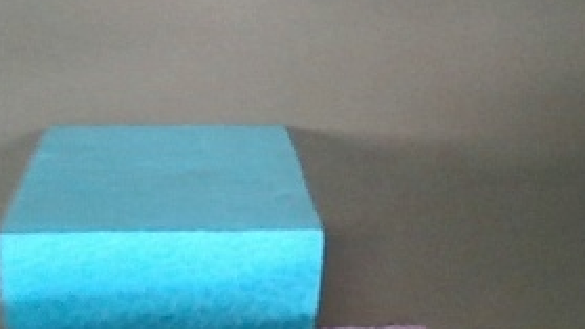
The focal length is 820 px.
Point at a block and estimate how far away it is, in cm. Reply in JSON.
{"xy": [158, 250], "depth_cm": 14.4}
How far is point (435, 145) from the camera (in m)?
0.21
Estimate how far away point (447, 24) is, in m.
0.21
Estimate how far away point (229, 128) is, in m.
0.20
